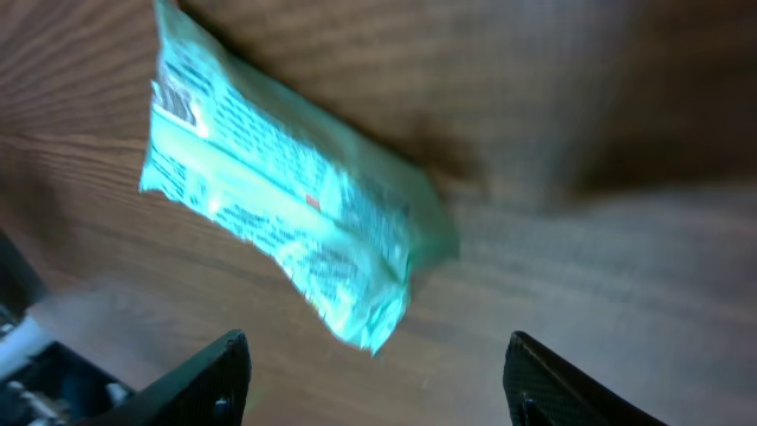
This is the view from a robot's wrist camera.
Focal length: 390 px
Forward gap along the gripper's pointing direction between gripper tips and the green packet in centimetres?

4.2 centimetres.

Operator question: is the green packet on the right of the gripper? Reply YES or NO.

NO.

